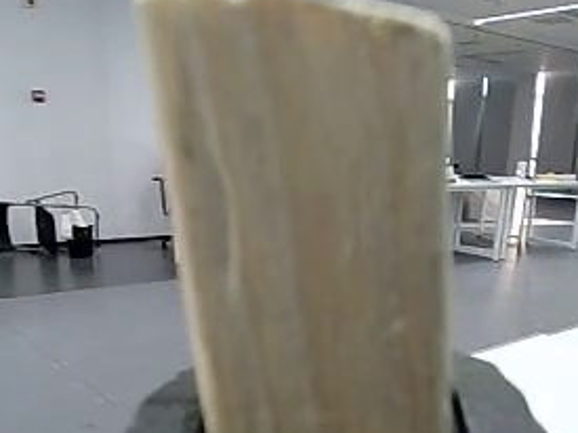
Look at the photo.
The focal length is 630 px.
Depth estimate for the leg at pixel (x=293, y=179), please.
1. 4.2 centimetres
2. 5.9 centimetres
2. 5.9 centimetres
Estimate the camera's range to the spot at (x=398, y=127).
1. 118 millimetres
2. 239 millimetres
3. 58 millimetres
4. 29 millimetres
3. 58 millimetres
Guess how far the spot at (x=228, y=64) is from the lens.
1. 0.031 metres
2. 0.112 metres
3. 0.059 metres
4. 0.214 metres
3. 0.059 metres
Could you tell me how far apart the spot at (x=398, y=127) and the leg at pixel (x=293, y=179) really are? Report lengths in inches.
0.4 inches
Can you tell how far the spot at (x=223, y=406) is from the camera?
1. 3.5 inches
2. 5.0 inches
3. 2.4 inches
3. 2.4 inches
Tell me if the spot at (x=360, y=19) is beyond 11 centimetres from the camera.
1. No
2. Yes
1. No
